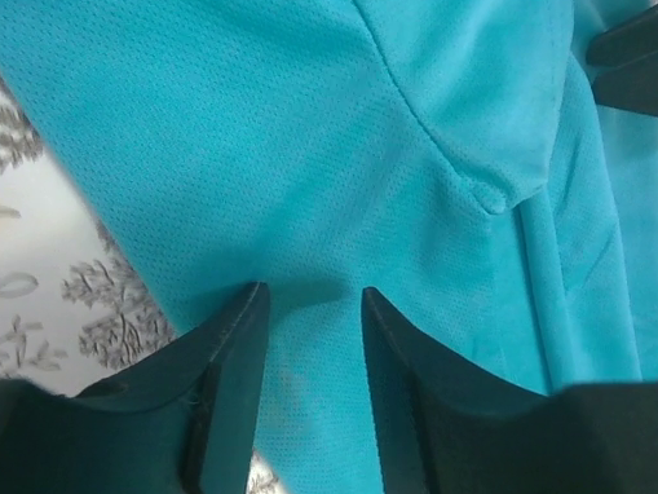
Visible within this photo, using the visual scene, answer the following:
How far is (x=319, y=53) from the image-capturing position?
0.137 metres

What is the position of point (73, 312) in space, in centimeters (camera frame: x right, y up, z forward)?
(-6.5, -1.6, 12.6)

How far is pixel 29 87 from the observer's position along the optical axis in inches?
4.21

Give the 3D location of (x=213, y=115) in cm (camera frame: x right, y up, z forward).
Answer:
(-3.0, 3.4, 13.0)

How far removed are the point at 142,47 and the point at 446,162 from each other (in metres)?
0.095

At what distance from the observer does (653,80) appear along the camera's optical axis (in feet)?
0.586

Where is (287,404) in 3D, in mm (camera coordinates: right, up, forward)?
(-13, -50, 163)

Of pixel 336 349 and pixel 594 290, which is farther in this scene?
pixel 594 290

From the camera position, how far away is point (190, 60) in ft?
0.404

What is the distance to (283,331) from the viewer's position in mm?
156

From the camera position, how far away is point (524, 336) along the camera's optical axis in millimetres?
220

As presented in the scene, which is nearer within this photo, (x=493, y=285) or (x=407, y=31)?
(x=407, y=31)

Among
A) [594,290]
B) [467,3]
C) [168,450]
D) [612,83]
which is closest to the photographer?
[168,450]

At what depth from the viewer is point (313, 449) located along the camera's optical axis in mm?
171

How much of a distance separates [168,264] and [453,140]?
9.3cm

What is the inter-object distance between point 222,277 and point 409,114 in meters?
0.073

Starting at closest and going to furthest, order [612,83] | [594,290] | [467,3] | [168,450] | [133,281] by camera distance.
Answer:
[168,450], [133,281], [467,3], [612,83], [594,290]

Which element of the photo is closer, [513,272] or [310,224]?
[310,224]

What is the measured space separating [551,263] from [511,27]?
0.095m

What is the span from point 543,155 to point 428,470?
0.134m

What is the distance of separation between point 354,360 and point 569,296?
0.372ft

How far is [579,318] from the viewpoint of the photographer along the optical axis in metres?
0.234

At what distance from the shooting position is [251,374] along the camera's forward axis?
4.76 inches
